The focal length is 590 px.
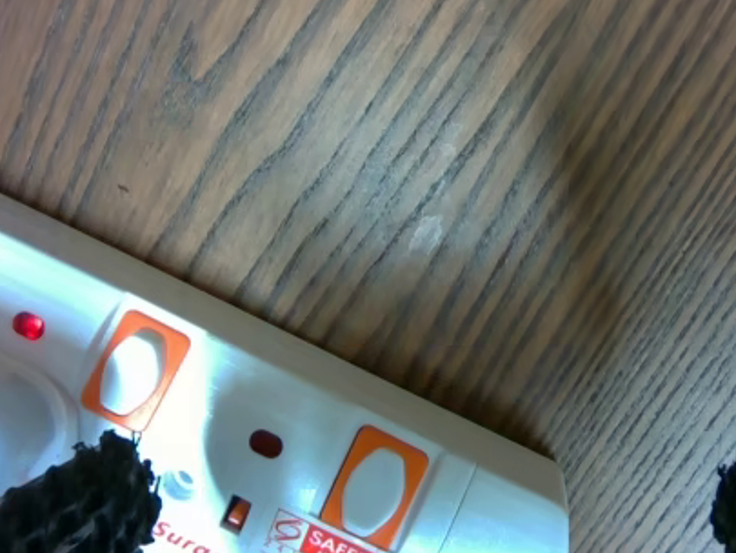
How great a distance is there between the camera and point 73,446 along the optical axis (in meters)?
0.125

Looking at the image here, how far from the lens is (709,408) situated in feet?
0.402

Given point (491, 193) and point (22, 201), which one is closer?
point (491, 193)

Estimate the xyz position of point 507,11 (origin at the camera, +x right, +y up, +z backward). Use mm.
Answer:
(29, 55, -117)

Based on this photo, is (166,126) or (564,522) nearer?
(564,522)

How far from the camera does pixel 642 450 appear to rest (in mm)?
128

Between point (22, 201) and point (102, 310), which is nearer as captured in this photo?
point (102, 310)

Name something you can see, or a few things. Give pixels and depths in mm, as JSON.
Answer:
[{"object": "small red light", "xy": [29, 322], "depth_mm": 129}]

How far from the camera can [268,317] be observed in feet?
0.471

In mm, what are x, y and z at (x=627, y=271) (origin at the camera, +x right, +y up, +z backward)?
(56, 1, -121)

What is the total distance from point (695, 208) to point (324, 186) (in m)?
0.080

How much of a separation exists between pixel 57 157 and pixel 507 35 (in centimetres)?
10.8

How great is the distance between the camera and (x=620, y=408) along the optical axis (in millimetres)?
127

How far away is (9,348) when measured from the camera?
0.419 feet

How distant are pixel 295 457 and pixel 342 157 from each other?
0.064 metres

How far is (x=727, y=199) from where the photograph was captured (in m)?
0.113

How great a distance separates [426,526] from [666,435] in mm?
58

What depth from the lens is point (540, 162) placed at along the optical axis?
0.398 feet
